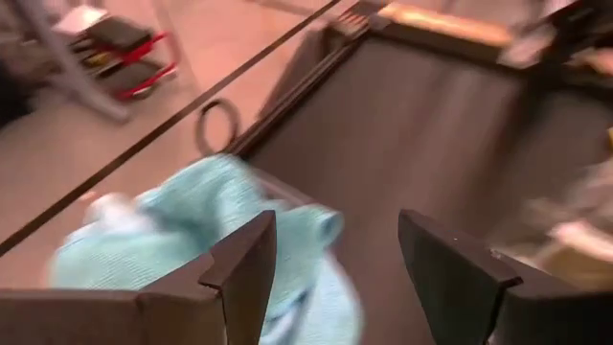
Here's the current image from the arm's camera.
The camera sees the spot at (501, 215) at a depth of 38 centimeters.
The vector from the spot at (427, 274) to the spot at (558, 184) has a length of 44 centimeters.
Along the camera's viewing axis, the spot at (427, 274) is 8 centimeters out.
The spot at (274, 41) lies at a distance from the spot at (147, 142) of about 120 centimeters.
